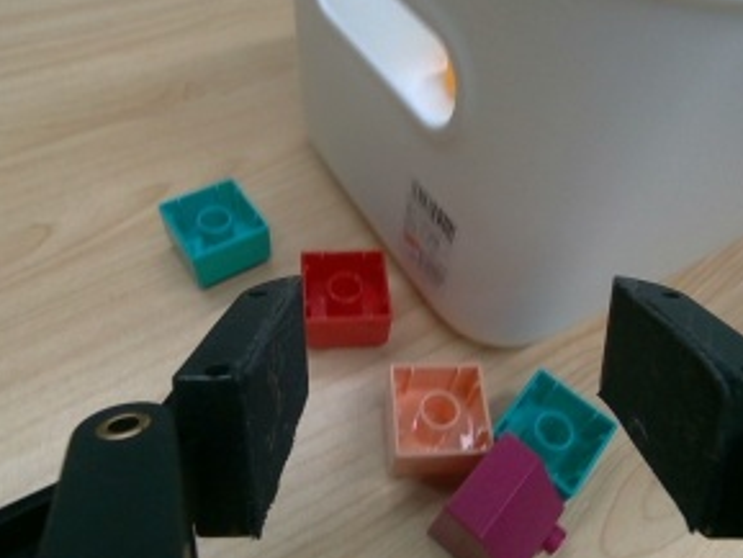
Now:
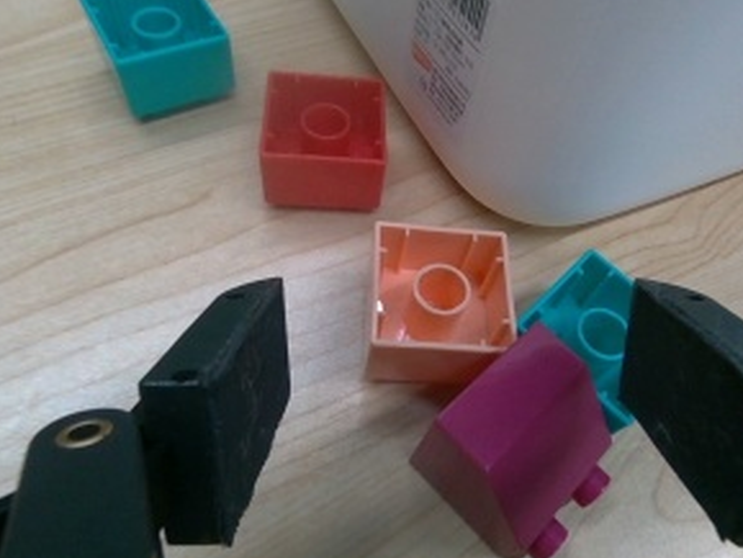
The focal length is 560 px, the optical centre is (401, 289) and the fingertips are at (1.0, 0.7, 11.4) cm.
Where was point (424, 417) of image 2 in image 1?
[433, 500]
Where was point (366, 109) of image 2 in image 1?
[373, 274]
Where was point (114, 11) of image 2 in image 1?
[183, 214]
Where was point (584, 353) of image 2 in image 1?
[540, 448]
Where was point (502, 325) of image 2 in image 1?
[483, 431]
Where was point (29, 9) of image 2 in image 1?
[109, 202]
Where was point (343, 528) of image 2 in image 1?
out of view
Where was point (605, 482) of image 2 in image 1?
[562, 536]
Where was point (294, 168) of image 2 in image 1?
[323, 325]
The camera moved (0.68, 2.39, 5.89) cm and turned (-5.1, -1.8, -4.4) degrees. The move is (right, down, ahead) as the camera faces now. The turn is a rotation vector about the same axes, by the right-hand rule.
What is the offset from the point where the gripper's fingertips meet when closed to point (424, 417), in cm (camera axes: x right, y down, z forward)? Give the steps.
In image 1: (433, 500)
Lens distortion: small
With the camera's turn undone = (433, 500) rotated by (5.1, 1.8, 4.4) degrees = (436, 448)
Disparity in y = 448 - 417 = 31 px
Pixels from centre = 448 - 289 = 159 px
Depth = (focal length × move down - pixels from centre × move ahead) / disparity = (560 × 2.39 - 159 × 5.89) / 31 = (1338.4 - 936.51) / 31 = 401.89 / 31 = 13.0 cm
Right of the camera = (x - centre x) × depth / focal length = (424 - 401) × 13.0 / 560 = 0.5 cm
Down from the camera = (y - centre y) × depth / focal length = (417 - 289) × 13.0 / 560 = 3.0 cm
Offset = (right, down, depth) - fingertips = (0.5, 3.0, 13.0) - (1.0, 0.7, 11.4) = (-0.5, 2.3, 1.6) cm
Between the fingers? no
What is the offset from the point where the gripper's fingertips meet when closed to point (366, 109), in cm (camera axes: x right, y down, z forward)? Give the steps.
In image 1: (373, 274)
Lens distortion: small
With the camera's turn undone = (373, 274) rotated by (5.1, 1.8, 4.4) degrees = (394, 223)
Disparity in y = 223 - 109 = 114 px
Pixels from centre = 223 - 289 = -66 px
Depth = (focal length × move down - pixels from centre × move ahead) / disparity = (560 × 2.39 - (-66) × 5.89) / 114 = (1338.4 - (-388.74)) / 114 = 1727.14 / 114 = 15.2 cm
Right of the camera = (x - centre x) × depth / focal length = (366 - 401) × 15.2 / 560 = -0.9 cm
Down from the camera = (y - centre y) × depth / focal length = (109 - 289) × 15.2 / 560 = -4.9 cm
Offset = (right, down, depth) - fingertips = (-0.9, -4.9, 15.2) - (1.0, 0.7, 11.4) = (-1.9, -5.6, 3.8) cm
Between the fingers? no
